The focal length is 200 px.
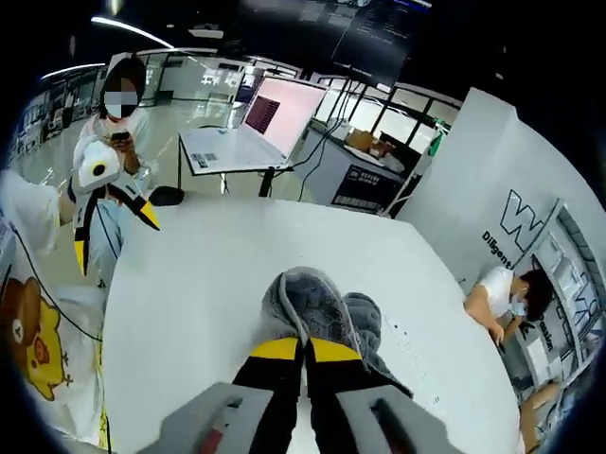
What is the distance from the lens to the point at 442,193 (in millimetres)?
2011

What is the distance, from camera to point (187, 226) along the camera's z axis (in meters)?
0.403

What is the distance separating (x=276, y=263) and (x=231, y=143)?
380 mm

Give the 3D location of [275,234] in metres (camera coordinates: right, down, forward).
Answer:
(-0.075, -0.021, 0.500)

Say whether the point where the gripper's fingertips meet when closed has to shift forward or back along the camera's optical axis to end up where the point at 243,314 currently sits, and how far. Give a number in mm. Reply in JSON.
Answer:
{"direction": "forward", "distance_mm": 188}

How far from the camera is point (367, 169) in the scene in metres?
2.047

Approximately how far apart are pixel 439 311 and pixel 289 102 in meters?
0.800

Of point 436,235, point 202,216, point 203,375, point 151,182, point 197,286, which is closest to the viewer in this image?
point 203,375

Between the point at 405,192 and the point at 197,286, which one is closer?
the point at 197,286

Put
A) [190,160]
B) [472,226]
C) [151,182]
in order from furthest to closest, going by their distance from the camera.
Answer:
[472,226], [151,182], [190,160]

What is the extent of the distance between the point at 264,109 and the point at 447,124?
3.293 metres

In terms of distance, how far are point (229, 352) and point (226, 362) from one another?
0.018 metres

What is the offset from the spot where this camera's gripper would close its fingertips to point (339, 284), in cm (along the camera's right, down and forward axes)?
(6.9, 4.2, 32.6)

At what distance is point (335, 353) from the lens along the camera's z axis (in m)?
0.090

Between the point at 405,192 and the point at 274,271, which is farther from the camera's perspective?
the point at 405,192

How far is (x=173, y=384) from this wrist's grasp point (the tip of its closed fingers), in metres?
0.248

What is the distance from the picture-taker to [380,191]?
233.2 centimetres

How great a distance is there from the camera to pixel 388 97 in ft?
10.339

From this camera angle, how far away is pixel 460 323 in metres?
0.516

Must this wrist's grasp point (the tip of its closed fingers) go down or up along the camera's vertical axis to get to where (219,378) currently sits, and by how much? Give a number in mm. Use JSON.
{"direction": "down", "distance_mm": 141}

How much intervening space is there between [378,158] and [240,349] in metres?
2.658

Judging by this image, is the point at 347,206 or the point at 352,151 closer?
the point at 352,151

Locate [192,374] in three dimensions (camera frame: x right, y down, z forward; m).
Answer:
(-0.160, 0.188, 0.206)

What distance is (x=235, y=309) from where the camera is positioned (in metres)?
0.314

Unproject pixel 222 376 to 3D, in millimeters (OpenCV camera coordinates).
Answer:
(-118, 195, 223)

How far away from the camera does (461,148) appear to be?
1690mm

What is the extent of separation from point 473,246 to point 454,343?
6.563ft
